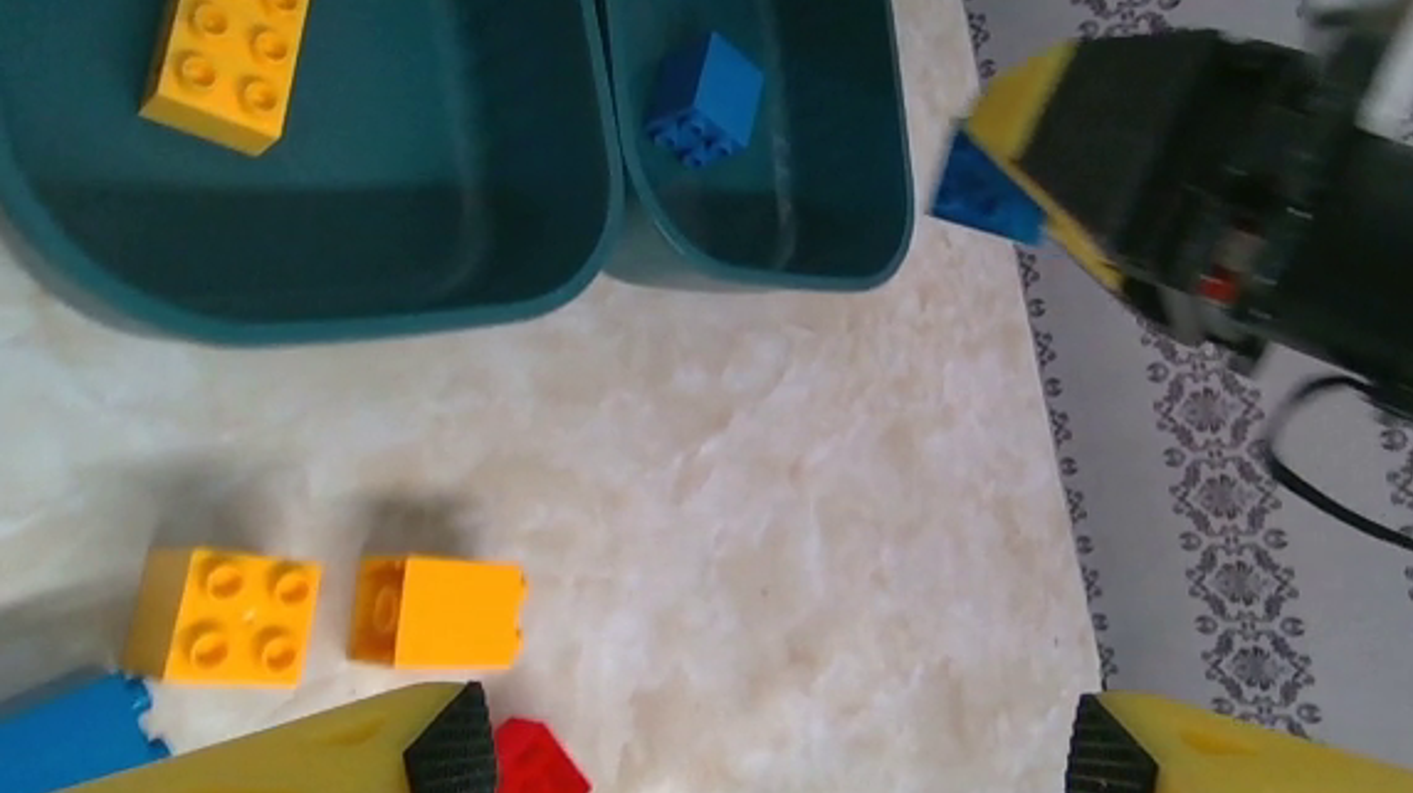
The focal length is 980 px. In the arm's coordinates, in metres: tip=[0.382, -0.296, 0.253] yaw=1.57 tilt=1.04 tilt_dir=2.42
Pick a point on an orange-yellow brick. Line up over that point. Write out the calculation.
Orange-yellow brick: at (228, 50)
Spot straight below the gripper: (123, 667)
Gap right in the picture: about 0.000 m
Gap up in the picture: about 0.165 m
Picture right, in the arm's axes = (cos(yaw), sin(yaw)) = (cos(1.57), sin(1.57)) = (0.001, 1.000)
Picture up, in the arm's axes = (-sin(yaw), cos(yaw)) = (-1.000, 0.001)
Move = gap right * picture right + gap up * picture up = 0.000 * (0.001, 1.000) + 0.165 * (-1.000, 0.001) = (-0.165, 0.000) m
New position = tip + move = (0.382, -0.296) + (-0.165, 0.000) = (0.217, -0.296) m
Length of the move = sqrt((-0.165)^2 + 0.000^2) = 0.165 m
Lined up before moving (within 0.02 m)? 0.165 >= 0.02, so no
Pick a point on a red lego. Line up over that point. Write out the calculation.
Red lego: at (539, 791)
Spot straight below the gripper: (123, 667)
Gap right in the picture: about 0.122 m
Gap up in the picture: about -0.040 m
Picture right, in the arm's axes = (cos(yaw), sin(yaw)) = (cos(1.57), sin(1.57)) = (0.001, 1.000)
Picture up, in the arm's axes = (-sin(yaw), cos(yaw)) = (-1.000, 0.001)
Move = gap right * picture right + gap up * picture up = 0.122 * (0.001, 1.000) + (-0.040) * (-1.000, 0.001) = (0.040, 0.122) m
New position = tip + move = (0.382, -0.296) + (0.040, 0.122) = (0.422, -0.174) m
Length of the move = sqrt(0.040^2 + 0.122^2) = 0.128 m
Lined up before moving (within 0.02 m)? 0.128 >= 0.02, so no
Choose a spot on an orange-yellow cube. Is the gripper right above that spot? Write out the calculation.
Orange-yellow cube: at (431, 613)
Spot straight below the gripper: (123, 667)
Gap right in the picture: about 0.074 m
Gap up in the picture: about 0.014 m
Picture right, in the arm's axes = (cos(yaw), sin(yaw)) = (cos(1.57), sin(1.57)) = (0.001, 1.000)
Picture up, in the arm's axes = (-sin(yaw), cos(yaw)) = (-1.000, 0.001)
Move = gap right * picture right + gap up * picture up = 0.074 * (0.001, 1.000) + 0.014 * (-1.000, 0.001) = (-0.014, 0.074) m
New position = tip + move = (0.382, -0.296) + (-0.014, 0.074) = (0.368, -0.222) m
Length of the move = sqrt((-0.014)^2 + 0.074^2) = 0.075 m
Lined up (within 0.02 m)? 0.075 >= 0.02, so no
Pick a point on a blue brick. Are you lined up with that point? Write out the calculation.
Blue brick: at (705, 100)
Spot straight below the gripper: (123, 667)
Gap right in the picture: about 0.165 m
Gap up in the picture: about 0.215 m
Picture right, in the arm's axes = (cos(yaw), sin(yaw)) = (cos(1.57), sin(1.57)) = (0.001, 1.000)
Picture up, in the arm's axes = (-sin(yaw), cos(yaw)) = (-1.000, 0.001)
Move = gap right * picture right + gap up * picture up = 0.165 * (0.001, 1.000) + 0.215 * (-1.000, 0.001) = (-0.215, 0.165) m
New position = tip + move = (0.382, -0.296) + (-0.215, 0.165) = (0.167, -0.131) m
Length of the move = sqrt((-0.215)^2 + 0.165^2) = 0.271 m
Lined up (within 0.02 m)? 0.271 >= 0.02, so no
